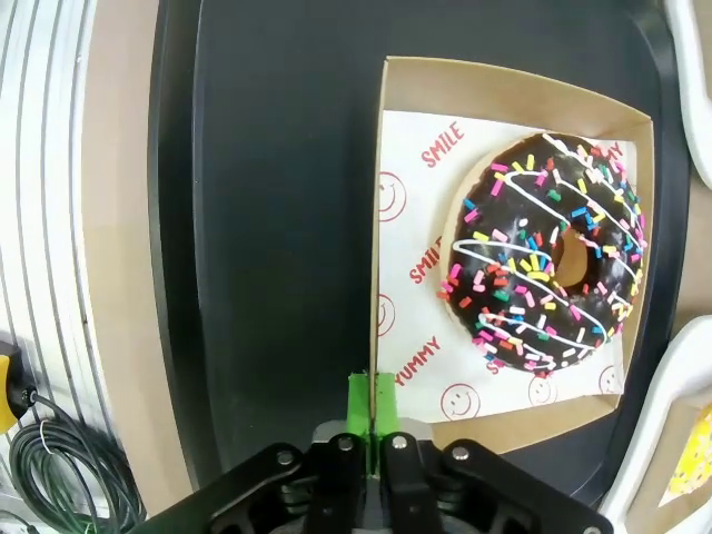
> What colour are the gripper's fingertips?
The gripper's fingertips are bright green.
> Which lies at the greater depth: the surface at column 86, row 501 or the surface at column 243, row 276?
Of the surface at column 86, row 501 and the surface at column 243, row 276, the one sitting further away is the surface at column 86, row 501.
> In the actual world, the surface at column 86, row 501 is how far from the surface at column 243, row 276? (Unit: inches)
The real-world distance between the surface at column 86, row 501 and the surface at column 243, row 276 is approximately 14 inches.
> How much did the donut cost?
I can't tell the donut's price from the photo.
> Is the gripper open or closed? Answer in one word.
Closed
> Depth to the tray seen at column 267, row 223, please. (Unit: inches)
The image puts the tray seen at column 267, row 223 at a depth of 6 inches.
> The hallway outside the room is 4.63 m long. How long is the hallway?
4.63 m
